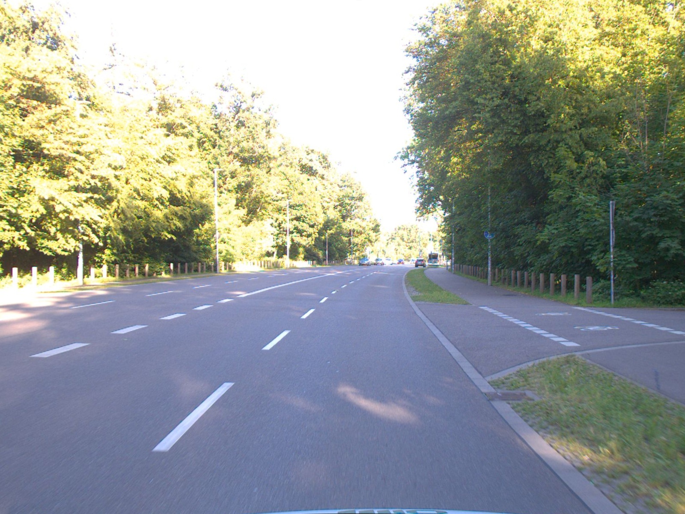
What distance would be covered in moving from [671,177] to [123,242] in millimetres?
28733

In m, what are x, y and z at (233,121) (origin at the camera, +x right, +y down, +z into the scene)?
(-12.03, -14.18, 76.15)

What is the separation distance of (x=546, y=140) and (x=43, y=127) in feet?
69.4

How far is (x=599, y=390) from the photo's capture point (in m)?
7.79

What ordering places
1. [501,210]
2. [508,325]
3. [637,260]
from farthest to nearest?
[501,210]
[637,260]
[508,325]

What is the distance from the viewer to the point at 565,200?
90.2 feet

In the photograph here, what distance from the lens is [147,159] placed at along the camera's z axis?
40.9m

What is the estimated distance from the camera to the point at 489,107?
27.0m

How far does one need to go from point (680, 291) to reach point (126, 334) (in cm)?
1667

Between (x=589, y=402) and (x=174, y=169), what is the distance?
37.6 meters

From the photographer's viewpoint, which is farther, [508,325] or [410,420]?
[508,325]

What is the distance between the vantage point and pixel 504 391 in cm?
813

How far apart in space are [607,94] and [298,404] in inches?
1033

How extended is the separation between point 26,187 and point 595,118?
24077 mm

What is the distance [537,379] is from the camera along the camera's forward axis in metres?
8.71

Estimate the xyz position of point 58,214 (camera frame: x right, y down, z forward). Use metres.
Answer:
(-12.67, -1.81, 31.09)

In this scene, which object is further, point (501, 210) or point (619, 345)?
point (501, 210)

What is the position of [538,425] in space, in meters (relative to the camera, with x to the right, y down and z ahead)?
(1.85, 1.51, 6.50)

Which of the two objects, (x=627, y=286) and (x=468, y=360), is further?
(x=627, y=286)

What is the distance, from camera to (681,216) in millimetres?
20955

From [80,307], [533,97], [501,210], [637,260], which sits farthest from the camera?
[501,210]

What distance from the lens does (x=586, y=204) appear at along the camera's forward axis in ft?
86.0

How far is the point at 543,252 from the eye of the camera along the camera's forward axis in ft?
97.1
